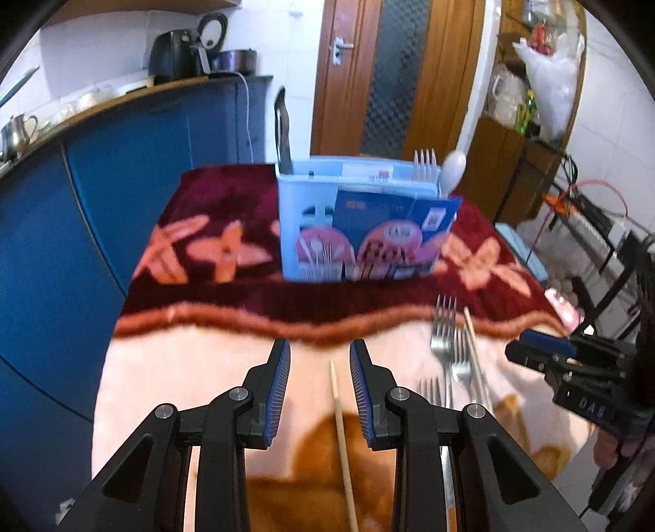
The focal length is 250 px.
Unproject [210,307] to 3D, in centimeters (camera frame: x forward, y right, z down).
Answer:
(22.6, -10.8, 2.6)

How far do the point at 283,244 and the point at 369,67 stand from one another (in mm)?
1354

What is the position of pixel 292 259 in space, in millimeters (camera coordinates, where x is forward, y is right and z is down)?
(247, -29, -20)

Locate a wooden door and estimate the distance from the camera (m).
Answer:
(393,74), 0.984 m

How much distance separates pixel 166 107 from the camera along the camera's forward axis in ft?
1.676

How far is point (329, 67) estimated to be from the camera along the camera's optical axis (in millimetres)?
1006

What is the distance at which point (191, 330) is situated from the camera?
8.12 inches

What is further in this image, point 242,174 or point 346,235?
point 242,174

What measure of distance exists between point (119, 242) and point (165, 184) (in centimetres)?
25.0

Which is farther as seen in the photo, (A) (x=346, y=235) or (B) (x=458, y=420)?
(A) (x=346, y=235)

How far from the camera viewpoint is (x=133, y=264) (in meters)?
0.591

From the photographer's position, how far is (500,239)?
37.5 cm

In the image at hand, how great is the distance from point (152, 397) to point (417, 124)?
1574 millimetres

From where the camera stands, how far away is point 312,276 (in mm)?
260

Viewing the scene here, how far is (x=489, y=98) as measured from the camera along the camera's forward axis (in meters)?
0.809

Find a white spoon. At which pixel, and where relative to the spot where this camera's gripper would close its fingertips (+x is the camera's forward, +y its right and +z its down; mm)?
[453, 168], offset (109, 150, -162)

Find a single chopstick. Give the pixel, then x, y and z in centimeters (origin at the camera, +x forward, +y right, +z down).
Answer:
(342, 434), at (15.8, 1.5, 11.2)

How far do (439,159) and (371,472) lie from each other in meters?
1.589

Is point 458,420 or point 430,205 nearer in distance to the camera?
point 458,420

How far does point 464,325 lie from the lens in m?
0.235

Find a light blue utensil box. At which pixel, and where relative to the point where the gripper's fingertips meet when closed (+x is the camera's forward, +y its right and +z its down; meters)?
[360,229], offset (0.081, 0.033, -0.078)
